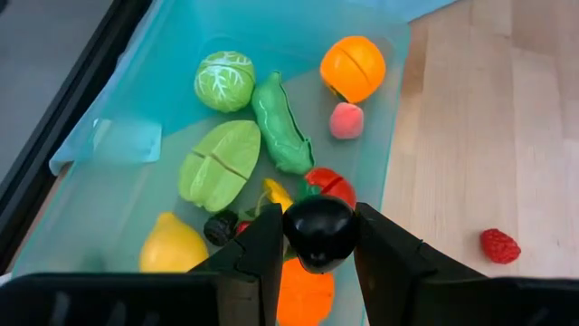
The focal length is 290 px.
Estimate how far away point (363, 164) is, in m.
0.254
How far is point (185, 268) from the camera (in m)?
0.177
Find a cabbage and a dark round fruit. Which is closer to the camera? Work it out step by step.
Cabbage: pixel (224, 81), depth ≈ 22.3 cm
Dark round fruit: pixel (318, 233), depth ≈ 8.8 cm
Comparison: 8.8 < 22.3
Closer: dark round fruit
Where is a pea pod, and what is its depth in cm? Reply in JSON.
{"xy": [281, 136], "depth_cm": 22.3}
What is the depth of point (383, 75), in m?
0.239
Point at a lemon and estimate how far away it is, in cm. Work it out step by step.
Position in the image: (174, 244)
Opposite edges: (145, 242), (204, 242)
Size in pixels = 204 - 145 = 59 px
True size ≈ 3.7 cm
Depth = focal length · true size / size in pixels = 290 · 3.7 / 59 = 18.2 cm
